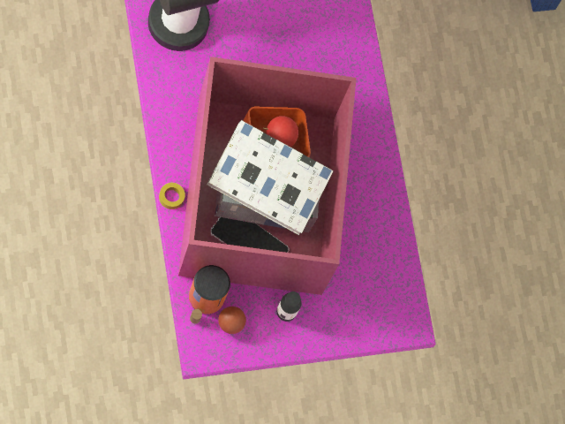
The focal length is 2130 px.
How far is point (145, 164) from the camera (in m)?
5.25
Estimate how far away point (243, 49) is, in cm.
455.2
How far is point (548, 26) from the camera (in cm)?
552.8
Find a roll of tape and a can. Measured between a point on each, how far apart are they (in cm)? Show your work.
Roll of tape: pixel (168, 203), depth ≈ 440.0 cm
Can: pixel (209, 289), depth ≈ 425.9 cm
Offset in the image plane ≈ 19.4 cm
Depth offset = 440.0 - 425.9 = 14.1 cm
Total distance = √(offset in the image plane² + depth offset²) = √(19.4² + 14.1²) = 24.0 cm
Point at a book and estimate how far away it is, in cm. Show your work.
Location: (269, 177)
Opposite edges: (223, 152), (316, 202)
Size in the image = √((316 - 223)² + (202 - 152)²) = 106 px
True size ≈ 21.2 cm
Depth = focal length · true size / size in the image = 2130 · 21.2 / 106 = 426.0 cm
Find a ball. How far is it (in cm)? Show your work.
Location: (232, 320)
Opposite edges: (222, 310), (241, 329)
Size in the image = √((241 - 222)² + (329 - 310)²) = 27 px
True size ≈ 5.4 cm
Depth = focal length · true size / size in the image = 2130 · 5.4 / 27 = 426.0 cm
